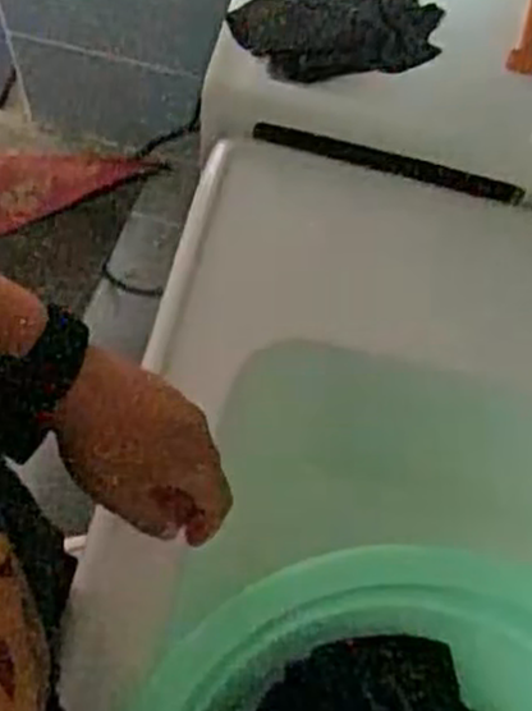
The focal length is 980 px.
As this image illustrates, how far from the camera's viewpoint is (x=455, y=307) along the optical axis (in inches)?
27.63

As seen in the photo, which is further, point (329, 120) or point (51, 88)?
point (51, 88)

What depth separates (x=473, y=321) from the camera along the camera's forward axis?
70.2 cm

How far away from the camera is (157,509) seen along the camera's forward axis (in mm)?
487

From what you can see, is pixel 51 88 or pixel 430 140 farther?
pixel 51 88

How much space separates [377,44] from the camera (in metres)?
0.646

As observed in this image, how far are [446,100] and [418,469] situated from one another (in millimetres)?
269

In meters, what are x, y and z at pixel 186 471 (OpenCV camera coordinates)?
(-0.039, 0.055, 0.485)

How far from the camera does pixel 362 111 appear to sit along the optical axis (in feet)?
2.091

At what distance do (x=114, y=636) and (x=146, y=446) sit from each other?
15.7cm

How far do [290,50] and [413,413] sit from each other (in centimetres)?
27.6

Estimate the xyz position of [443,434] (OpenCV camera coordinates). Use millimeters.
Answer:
(125, 54, 734)

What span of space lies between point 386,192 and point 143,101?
0.799 m

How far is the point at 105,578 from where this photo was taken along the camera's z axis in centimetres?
57.9

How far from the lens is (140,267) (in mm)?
1431

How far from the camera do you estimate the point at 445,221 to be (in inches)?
26.44

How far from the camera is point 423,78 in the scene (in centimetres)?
64.6

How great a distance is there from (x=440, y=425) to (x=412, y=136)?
21.4cm

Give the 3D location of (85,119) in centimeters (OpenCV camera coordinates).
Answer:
(-27.2, -35.5, 143.2)

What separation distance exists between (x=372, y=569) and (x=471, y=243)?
239 millimetres
